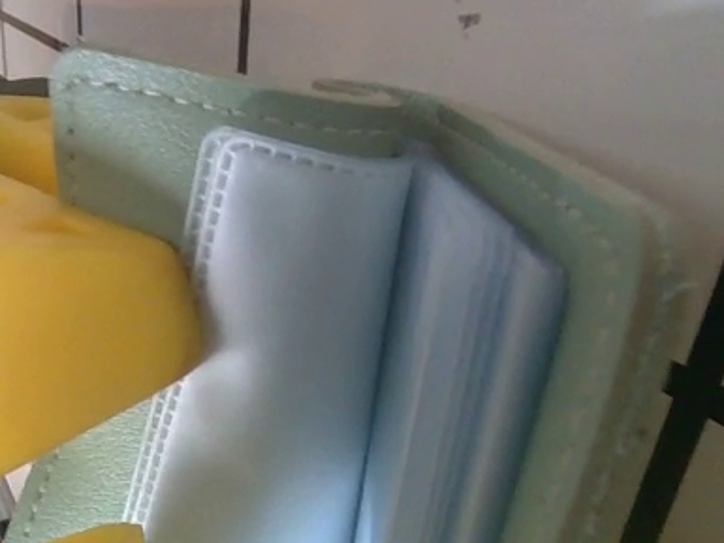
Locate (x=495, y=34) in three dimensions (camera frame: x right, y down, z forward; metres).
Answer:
(0.016, -0.029, 0.095)

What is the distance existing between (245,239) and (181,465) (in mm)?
30

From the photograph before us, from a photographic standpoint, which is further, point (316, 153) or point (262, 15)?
point (262, 15)

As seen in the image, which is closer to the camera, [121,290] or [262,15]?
[121,290]

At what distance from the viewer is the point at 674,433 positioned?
0.276 feet

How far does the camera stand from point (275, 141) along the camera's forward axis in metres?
0.073

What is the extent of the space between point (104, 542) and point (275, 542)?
0.070ft

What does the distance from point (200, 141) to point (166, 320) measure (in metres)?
0.019

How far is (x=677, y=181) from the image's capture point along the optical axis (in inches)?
3.14

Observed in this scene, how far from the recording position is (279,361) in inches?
3.20

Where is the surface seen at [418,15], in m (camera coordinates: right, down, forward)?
(0.008, -0.035, 0.105)

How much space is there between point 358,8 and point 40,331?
0.230 feet

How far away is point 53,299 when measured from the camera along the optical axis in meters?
0.073

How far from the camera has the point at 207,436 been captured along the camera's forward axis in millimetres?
85

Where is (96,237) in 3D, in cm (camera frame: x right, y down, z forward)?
(-2.8, -0.4, 7.7)

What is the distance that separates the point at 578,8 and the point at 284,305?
4.6cm

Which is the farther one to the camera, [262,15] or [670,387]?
[262,15]

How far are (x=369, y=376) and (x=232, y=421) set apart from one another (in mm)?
17

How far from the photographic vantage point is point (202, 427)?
3.33 inches

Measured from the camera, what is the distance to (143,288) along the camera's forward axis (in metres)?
0.076

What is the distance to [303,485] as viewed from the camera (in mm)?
88
